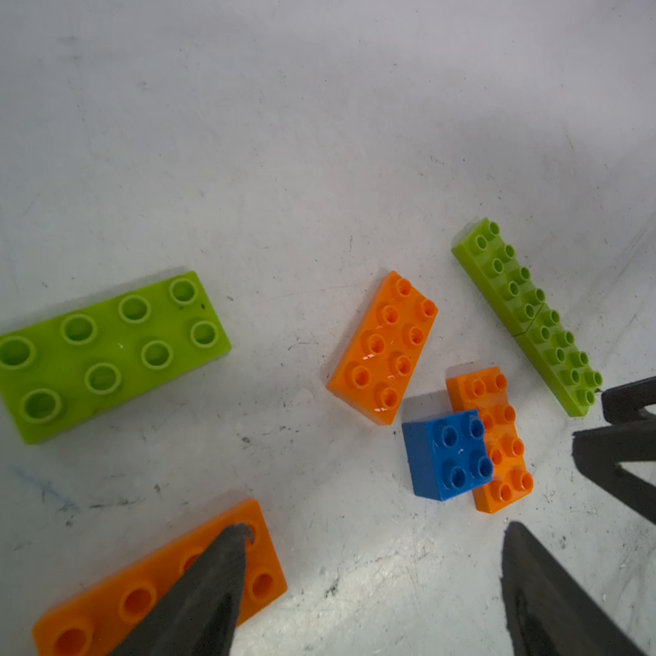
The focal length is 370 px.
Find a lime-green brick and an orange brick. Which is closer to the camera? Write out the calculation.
Lime-green brick: pixel (88, 358), depth ~ 11.3 cm
Orange brick: pixel (376, 367), depth ~ 16.3 cm
Compare the depths: 11.3 < 16.3
Closer to the camera: lime-green brick
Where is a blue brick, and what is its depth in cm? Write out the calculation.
Pixel: (449, 461)
Edges: (409, 464), (485, 449)
Span in the image = sqrt((485 - 409)**2 + (464 - 449)**2) = 77 px
True span ~ 3.5 cm
Distance from the camera = focal length * true span / span in the image = 370 * 3.5 / 77 = 16.8 cm
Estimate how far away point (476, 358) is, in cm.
20.6
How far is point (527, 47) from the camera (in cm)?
31.0
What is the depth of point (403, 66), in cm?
23.0
